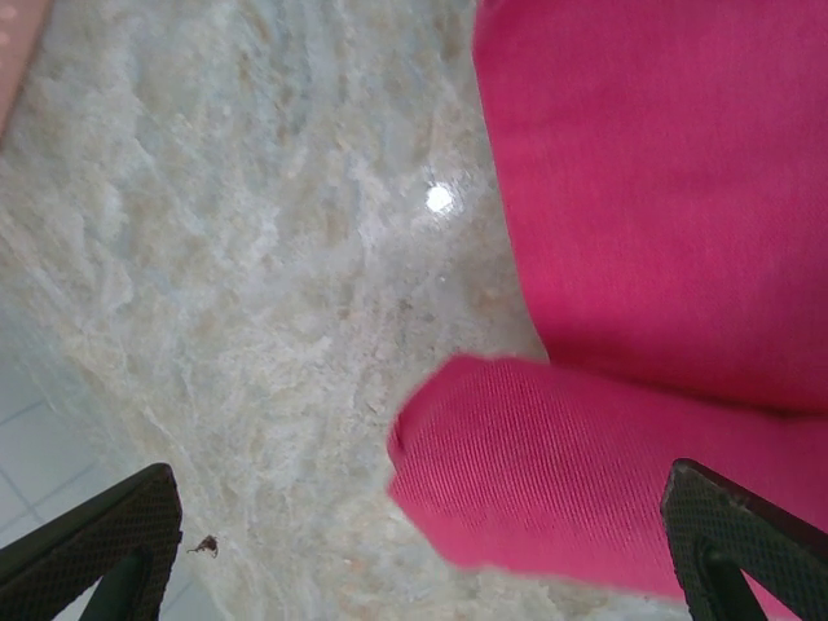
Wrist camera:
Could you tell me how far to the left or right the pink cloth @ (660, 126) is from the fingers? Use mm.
82 millimeters to the right
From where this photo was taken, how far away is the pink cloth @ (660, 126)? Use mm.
approximately 172 millimeters
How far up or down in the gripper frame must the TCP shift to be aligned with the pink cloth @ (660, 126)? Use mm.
53 millimeters up
